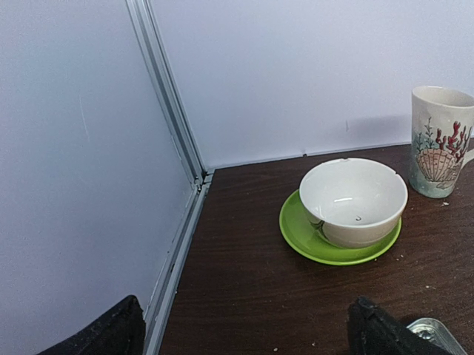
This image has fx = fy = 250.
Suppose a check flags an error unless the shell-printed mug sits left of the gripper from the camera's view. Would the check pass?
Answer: no
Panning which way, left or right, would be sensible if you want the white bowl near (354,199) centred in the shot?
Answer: right
